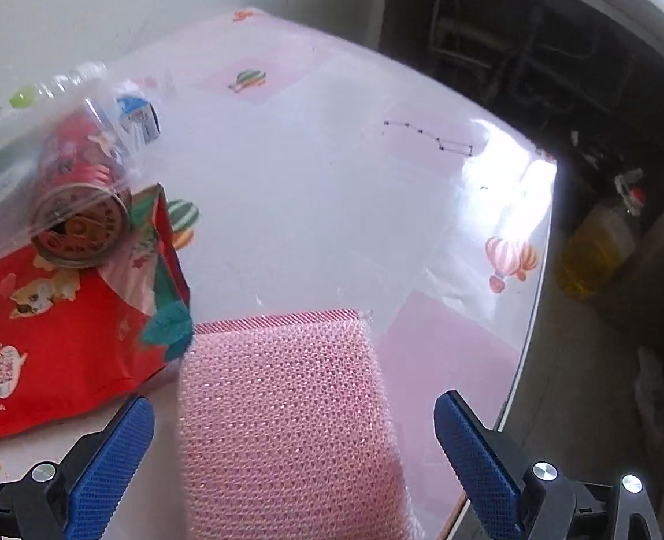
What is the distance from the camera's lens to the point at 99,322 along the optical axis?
0.505 feet

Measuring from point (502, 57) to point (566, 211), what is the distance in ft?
2.153

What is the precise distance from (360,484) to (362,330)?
60 mm

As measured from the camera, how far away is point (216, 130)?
26.4 cm

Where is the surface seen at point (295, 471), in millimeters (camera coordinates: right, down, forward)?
(-11, 66, 102)

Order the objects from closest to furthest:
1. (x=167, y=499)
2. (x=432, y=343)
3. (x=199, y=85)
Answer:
(x=167, y=499) → (x=432, y=343) → (x=199, y=85)

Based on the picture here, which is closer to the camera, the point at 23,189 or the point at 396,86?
the point at 23,189

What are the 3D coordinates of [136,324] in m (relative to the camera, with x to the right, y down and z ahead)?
(-0.091, 0.024, 0.146)

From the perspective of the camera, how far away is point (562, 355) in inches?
27.74

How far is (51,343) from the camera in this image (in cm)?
14.2

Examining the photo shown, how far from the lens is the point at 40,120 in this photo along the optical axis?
0.206m

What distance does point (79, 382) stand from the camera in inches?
5.20

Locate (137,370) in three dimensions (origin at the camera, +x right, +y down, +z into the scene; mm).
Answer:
(-85, 43, 134)

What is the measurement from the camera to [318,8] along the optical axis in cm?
72.1

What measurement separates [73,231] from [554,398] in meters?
0.859

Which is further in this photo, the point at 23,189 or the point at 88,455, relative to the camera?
the point at 23,189

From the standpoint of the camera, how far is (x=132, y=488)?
4.50 inches

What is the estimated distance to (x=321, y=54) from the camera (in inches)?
14.94

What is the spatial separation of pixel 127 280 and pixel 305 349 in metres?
0.106

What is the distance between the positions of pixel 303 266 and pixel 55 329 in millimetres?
144

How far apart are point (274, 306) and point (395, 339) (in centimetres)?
6.3

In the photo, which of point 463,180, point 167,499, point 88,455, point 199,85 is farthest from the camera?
point 199,85

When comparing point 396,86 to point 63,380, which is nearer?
point 63,380
